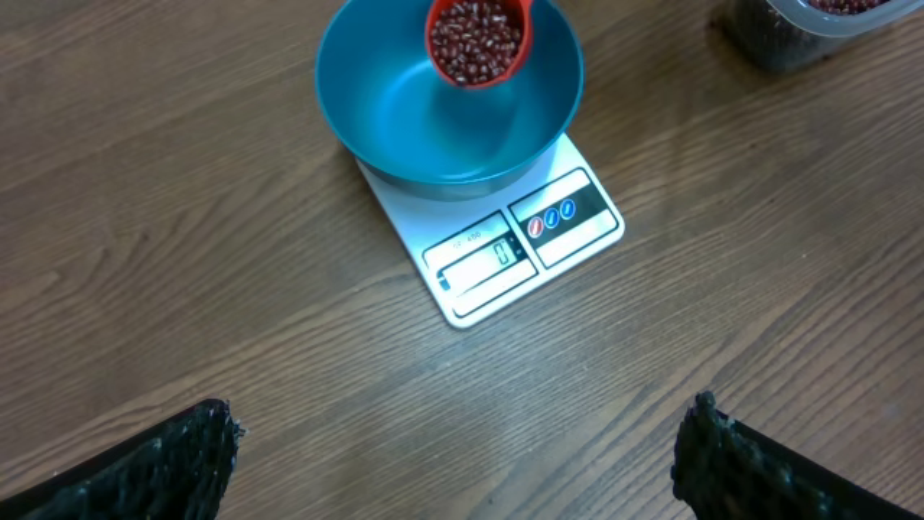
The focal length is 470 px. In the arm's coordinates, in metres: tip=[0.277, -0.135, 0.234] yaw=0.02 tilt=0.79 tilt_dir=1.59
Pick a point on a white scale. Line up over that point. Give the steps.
White scale: pixel (493, 244)
Spot straight below the gripper: (459, 426)
Error right in the picture ≈ 0.023 m
Error up in the picture ≈ 0.125 m
Picture right, in the arm's axes = (cos(yaw), sin(yaw)) = (cos(0.02), sin(0.02)) = (1.000, 0.020)
Picture up, in the arm's axes = (-sin(yaw), cos(yaw)) = (-0.020, 1.000)
Move = error right * picture right + error up * picture up = 0.023 * (1.000, 0.020) + 0.125 * (-0.020, 1.000) = (0.021, 0.125) m
New position = tip + move = (0.277, -0.135) + (0.021, 0.125) = (0.298, -0.010) m
Length of the move = sqrt(0.021^2 + 0.125^2) = 0.127 m
Lined up to begin with (within 0.02 m)? 0.127 >= 0.02, so no
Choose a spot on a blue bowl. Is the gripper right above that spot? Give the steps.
Blue bowl: pixel (451, 139)
Spot straight below the gripper: (459, 426)
Error right in the picture ≈ -0.008 m
Error up in the picture ≈ 0.200 m
Picture right, in the arm's axes = (cos(yaw), sin(yaw)) = (cos(0.02), sin(0.02)) = (1.000, 0.020)
Picture up, in the arm's axes = (-sin(yaw), cos(yaw)) = (-0.020, 1.000)
Move = error right * picture right + error up * picture up = -0.008 * (1.000, 0.020) + 0.200 * (-0.020, 1.000) = (-0.012, 0.200) m
New position = tip + move = (0.277, -0.135) + (-0.012, 0.200) = (0.265, 0.065) m
Length of the move = sqrt((-0.012)^2 + 0.200^2) = 0.200 m
Lined up (within 0.02 m)? 0.200 >= 0.02, so no
